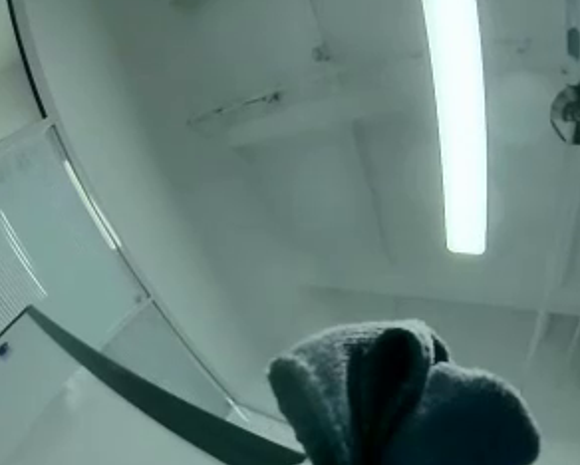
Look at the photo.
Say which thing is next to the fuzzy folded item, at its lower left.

a pale surface with a dark edge

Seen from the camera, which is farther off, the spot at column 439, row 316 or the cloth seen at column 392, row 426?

The spot at column 439, row 316, by depth.

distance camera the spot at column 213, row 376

The depth is 239 centimeters.

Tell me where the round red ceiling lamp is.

The ceiling lamp is long and white, not round and red; it's at the upper right.

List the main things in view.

a folded fuzzy grey item, a ceiling light, glass panels, a dark-edged surface

